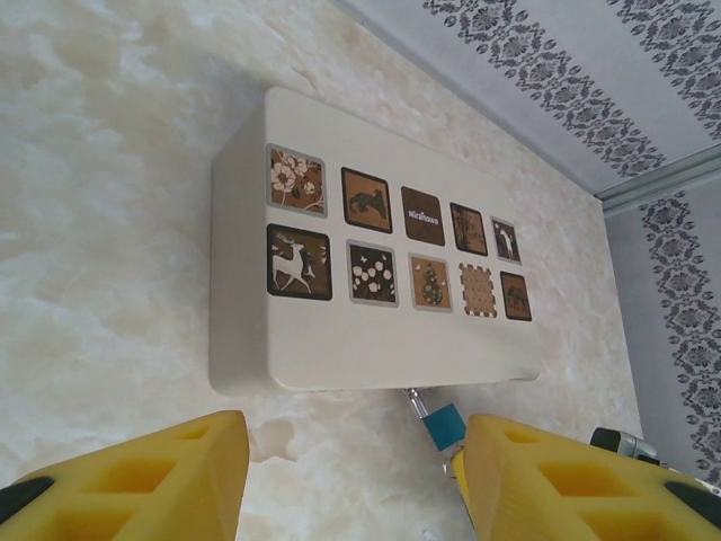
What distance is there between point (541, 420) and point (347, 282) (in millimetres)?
345

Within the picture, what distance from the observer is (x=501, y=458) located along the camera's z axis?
0.073 m

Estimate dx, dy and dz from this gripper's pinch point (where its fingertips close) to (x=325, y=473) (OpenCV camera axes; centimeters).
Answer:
(-2.0, 10.4, 21.2)

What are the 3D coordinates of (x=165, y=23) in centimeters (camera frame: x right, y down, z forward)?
(-14.0, -18.7, 32.6)

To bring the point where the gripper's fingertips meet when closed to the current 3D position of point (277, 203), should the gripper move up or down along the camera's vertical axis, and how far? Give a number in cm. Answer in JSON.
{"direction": "up", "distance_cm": 7.2}

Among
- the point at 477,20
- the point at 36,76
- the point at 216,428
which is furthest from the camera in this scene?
the point at 477,20

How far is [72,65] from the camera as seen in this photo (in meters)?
0.276

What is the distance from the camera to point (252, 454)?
27.9cm

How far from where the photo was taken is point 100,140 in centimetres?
27.4

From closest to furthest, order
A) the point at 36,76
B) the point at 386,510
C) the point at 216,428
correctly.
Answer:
the point at 216,428, the point at 36,76, the point at 386,510

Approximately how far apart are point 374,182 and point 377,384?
0.130 metres

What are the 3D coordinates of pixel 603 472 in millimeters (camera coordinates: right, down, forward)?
(40, 31, 70)

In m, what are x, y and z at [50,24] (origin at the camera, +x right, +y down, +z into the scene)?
(-0.190, -0.157, 0.275)

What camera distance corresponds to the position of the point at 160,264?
276mm

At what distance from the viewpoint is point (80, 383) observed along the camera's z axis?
233 mm

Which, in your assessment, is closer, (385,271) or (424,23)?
(385,271)

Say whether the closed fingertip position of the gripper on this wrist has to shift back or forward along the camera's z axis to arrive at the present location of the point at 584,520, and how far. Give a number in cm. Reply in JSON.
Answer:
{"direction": "back", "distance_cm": 3.7}

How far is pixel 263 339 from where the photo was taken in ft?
0.711

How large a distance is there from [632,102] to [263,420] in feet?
2.147

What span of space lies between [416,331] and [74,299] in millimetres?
197

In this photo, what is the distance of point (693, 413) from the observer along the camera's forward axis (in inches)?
25.19

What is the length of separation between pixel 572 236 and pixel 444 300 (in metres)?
0.453

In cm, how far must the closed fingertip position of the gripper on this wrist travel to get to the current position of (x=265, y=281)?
14.0

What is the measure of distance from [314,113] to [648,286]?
703 millimetres

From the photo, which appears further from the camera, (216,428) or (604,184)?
(604,184)

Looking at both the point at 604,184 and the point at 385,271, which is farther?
the point at 604,184

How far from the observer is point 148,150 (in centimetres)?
29.1
